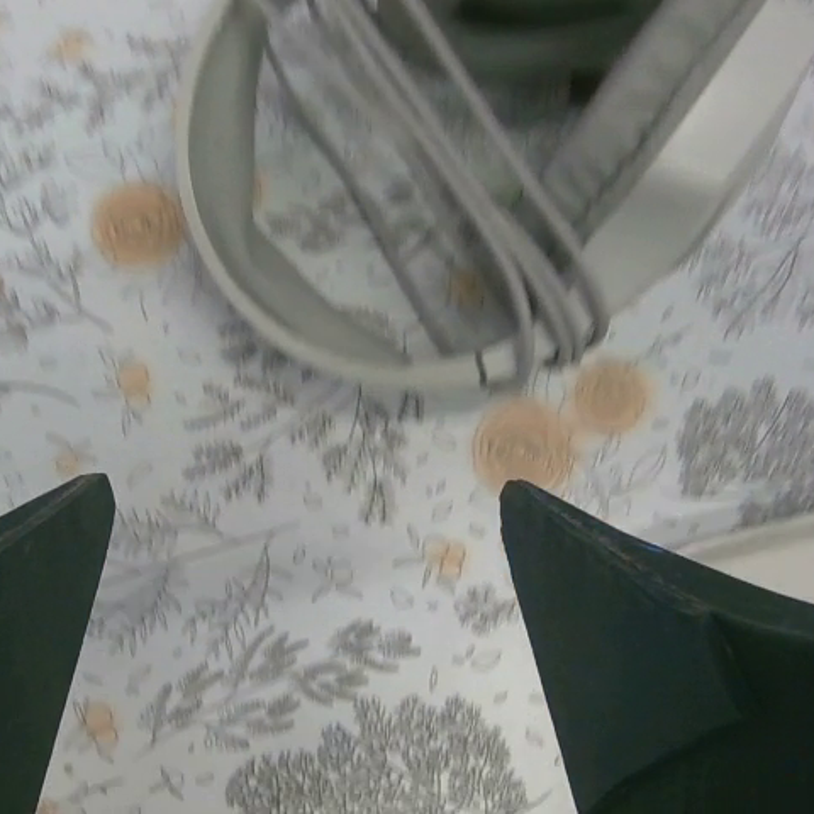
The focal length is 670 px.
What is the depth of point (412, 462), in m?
0.26
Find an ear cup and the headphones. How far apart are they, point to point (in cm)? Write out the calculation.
Ear cup: at (657, 80), depth ≈ 17.9 cm
Headphones: at (694, 77), depth ≈ 17.7 cm
Gap in the image plane ≈ 0.9 cm
Depth gap = 17.9 - 17.7 = 0.2 cm
Total distance = sqrt(gap in the image plane^2 + depth gap^2) = sqrt(0.9^2 + 0.2^2) = 0.9 cm
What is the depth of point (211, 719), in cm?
24.7
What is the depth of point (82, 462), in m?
0.26
